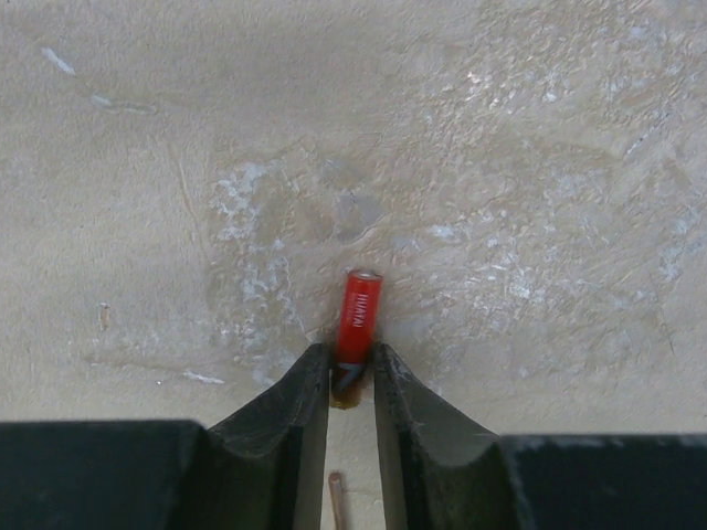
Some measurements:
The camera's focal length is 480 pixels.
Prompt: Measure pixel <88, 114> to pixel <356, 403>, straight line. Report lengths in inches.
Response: about 4.5 inches

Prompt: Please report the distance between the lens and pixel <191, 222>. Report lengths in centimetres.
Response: about 13.9 centimetres

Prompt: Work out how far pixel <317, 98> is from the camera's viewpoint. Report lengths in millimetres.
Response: about 129 millimetres

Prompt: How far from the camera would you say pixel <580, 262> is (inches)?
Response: about 5.6 inches

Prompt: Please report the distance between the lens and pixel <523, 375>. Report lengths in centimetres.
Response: about 15.3 centimetres

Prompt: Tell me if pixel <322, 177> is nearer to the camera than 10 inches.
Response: yes

